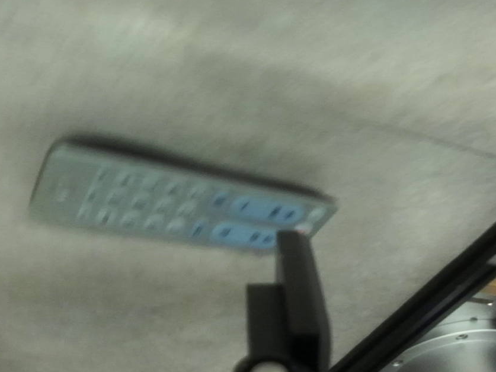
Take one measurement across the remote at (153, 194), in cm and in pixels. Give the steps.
Actual size ≈ 14.9 cm
Edges: (39, 174), (323, 224)
Apparent size = √((323 − 39)² + (224 − 174)²) = 288 px
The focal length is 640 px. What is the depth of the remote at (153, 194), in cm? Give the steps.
Depth = focal length × actual size ÷ apparent size = 640 × 14.9 ÷ 288 = 33.1 cm
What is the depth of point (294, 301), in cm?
12.4
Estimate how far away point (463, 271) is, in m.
0.42
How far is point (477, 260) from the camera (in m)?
0.41
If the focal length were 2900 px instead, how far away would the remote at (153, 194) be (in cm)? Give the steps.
Depth = focal length × actual size ÷ apparent size = 2900 × 14.9 ÷ 288 = 150.0 cm
